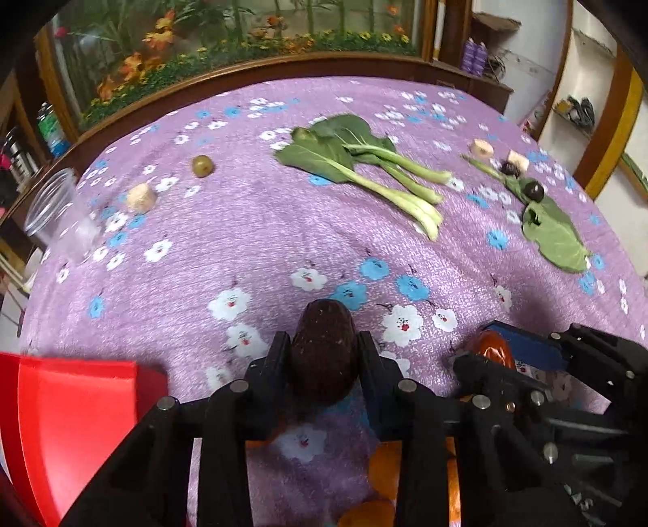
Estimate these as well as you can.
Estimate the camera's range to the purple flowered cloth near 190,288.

approximately 15.3 centimetres

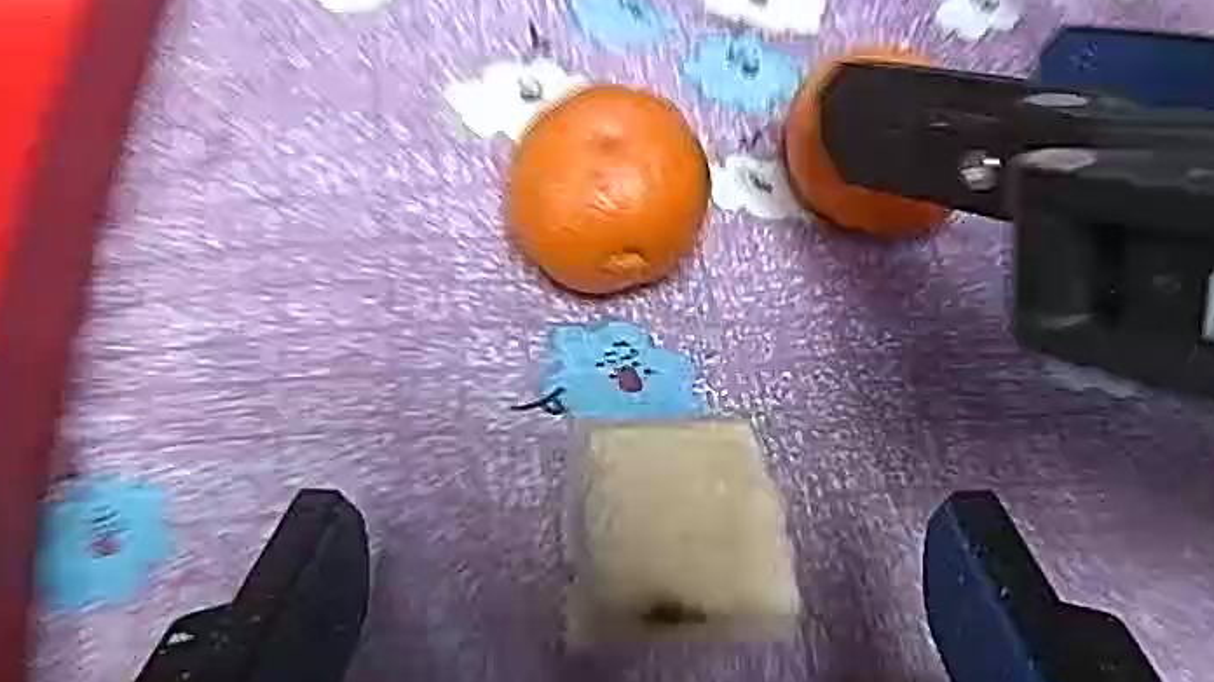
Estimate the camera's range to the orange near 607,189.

approximately 16.0 centimetres

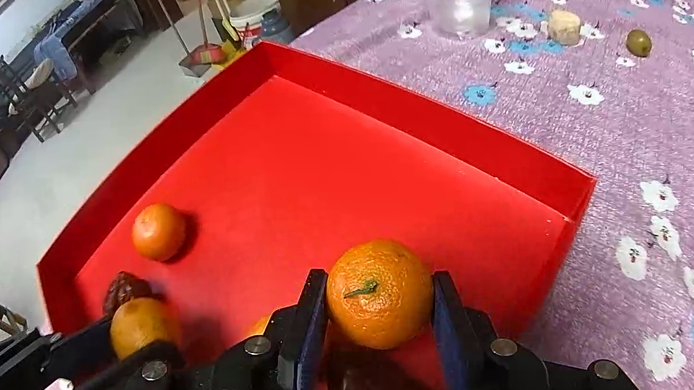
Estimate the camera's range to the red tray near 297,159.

approximately 20.3 centimetres

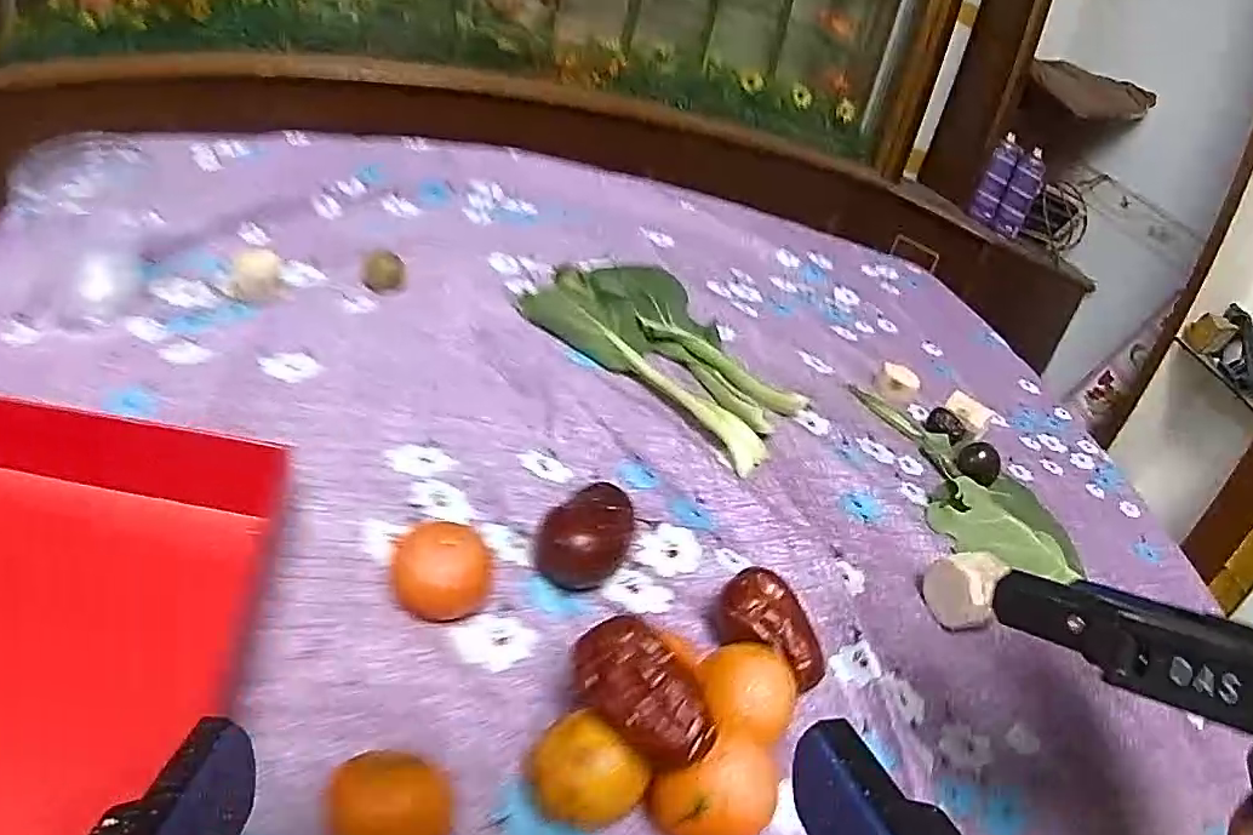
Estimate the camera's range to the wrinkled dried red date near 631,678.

approximately 17.9 centimetres

